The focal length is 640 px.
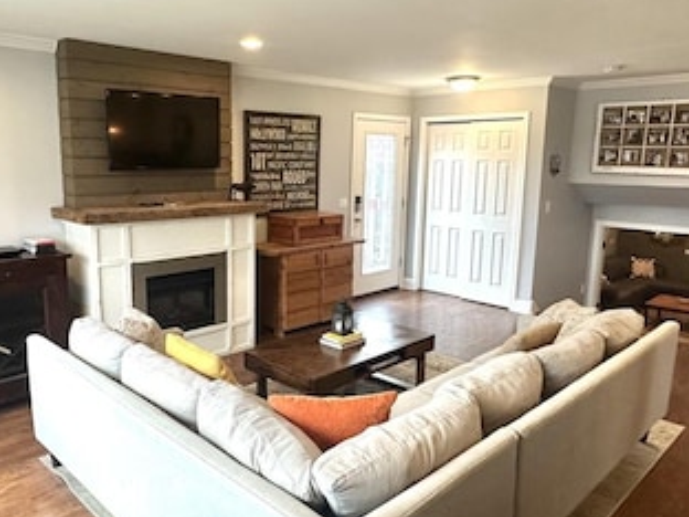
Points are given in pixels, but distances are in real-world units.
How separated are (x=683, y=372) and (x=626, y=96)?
2.77 meters

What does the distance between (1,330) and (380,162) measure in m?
4.63

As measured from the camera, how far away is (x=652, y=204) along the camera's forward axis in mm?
6786

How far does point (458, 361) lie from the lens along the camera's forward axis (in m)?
5.00

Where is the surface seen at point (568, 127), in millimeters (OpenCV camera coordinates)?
(2201, -1269, 6811)

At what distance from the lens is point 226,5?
11.0ft

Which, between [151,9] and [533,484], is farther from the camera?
[151,9]

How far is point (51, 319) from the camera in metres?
3.99

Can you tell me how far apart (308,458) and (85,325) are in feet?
5.09

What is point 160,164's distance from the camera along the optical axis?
190 inches

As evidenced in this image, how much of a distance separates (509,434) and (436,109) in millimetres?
5772

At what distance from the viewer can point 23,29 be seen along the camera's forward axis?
394cm

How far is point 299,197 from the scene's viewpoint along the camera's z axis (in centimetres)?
640

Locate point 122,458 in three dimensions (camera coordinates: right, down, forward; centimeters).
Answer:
(-84, 76, 229)

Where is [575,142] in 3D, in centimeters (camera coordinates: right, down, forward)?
(229, -113, 686)

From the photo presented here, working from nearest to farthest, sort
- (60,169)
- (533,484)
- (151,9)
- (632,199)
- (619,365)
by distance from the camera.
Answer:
(533,484) < (619,365) < (151,9) < (60,169) < (632,199)

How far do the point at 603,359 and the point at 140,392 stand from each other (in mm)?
2059

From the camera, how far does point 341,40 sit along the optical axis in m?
4.35

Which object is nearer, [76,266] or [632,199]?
[76,266]

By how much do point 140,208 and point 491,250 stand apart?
394cm

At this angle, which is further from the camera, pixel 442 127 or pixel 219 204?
pixel 442 127

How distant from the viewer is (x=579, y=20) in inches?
150

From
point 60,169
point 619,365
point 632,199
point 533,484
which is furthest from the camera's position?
point 632,199
